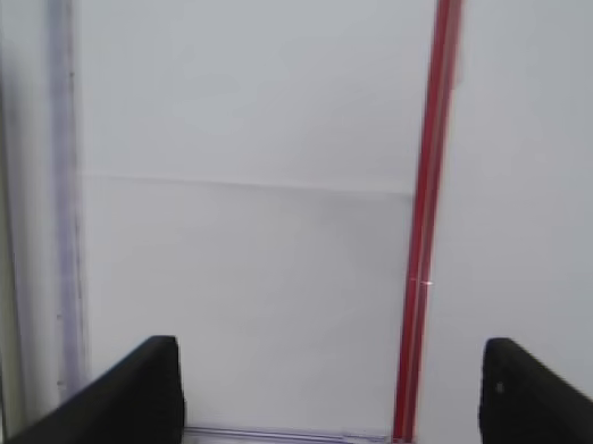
> The red strip at pixel (447, 34) sideways from the fingers: how far?
Right 4.8 centimetres.
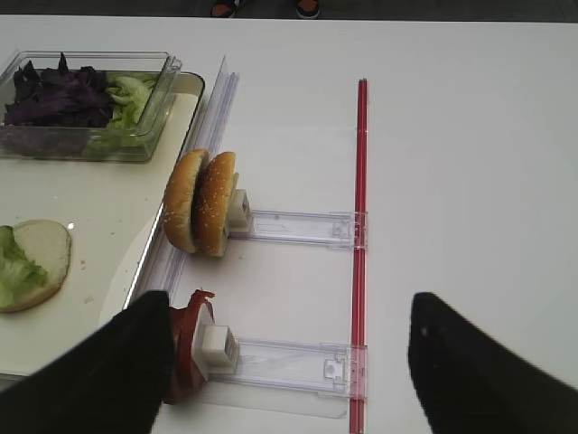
> The red strip at pixel (358, 303) sideways from the fingers: how far?
Right 5.7 centimetres.
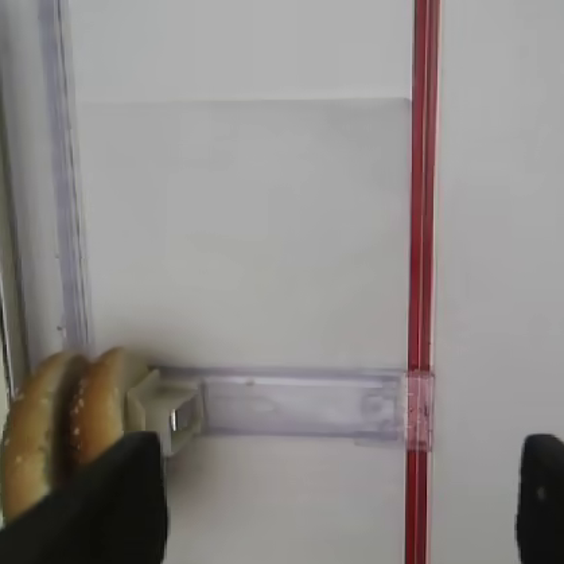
> The red strip at pixel (424, 94) sideways from the fingers: how far?
Right 3.6 centimetres.
